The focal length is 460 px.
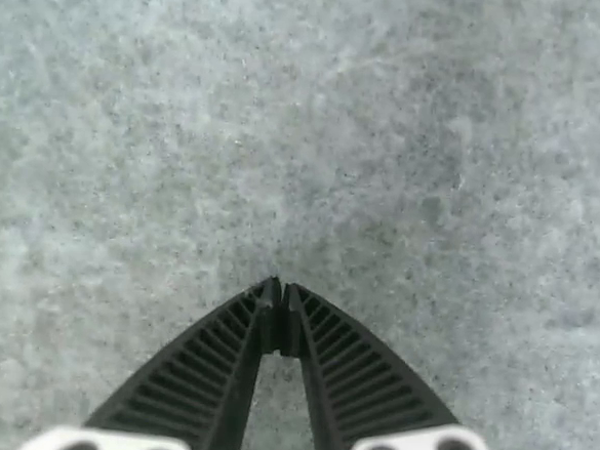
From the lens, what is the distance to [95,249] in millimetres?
131

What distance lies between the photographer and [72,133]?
132mm

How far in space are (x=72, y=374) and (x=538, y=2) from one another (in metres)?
0.177

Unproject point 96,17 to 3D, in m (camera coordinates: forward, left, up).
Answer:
(0.135, 0.059, 0.060)

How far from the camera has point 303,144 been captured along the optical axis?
5.38 inches

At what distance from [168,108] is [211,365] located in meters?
0.076

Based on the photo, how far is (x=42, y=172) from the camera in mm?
131

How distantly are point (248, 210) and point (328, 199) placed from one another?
0.024m

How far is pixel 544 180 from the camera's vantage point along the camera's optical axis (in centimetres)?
14.3

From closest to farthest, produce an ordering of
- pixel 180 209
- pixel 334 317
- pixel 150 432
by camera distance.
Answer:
pixel 150 432
pixel 334 317
pixel 180 209

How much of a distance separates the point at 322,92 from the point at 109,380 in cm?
10.2

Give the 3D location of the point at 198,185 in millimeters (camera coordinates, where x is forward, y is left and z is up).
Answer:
(134, 29, 12)

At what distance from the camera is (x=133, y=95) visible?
0.440 feet

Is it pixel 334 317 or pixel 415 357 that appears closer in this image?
pixel 334 317

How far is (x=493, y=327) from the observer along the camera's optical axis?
140 millimetres

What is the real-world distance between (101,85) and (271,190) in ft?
0.187

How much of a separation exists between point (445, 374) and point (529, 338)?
1.09 inches

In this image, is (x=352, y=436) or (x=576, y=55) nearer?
(x=352, y=436)

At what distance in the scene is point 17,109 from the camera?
131mm

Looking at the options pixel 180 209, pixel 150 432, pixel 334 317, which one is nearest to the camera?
pixel 150 432

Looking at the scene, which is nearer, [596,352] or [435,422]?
[435,422]

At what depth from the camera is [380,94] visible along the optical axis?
139mm

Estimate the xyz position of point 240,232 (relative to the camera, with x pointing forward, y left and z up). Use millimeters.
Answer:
(134, 17, -2)
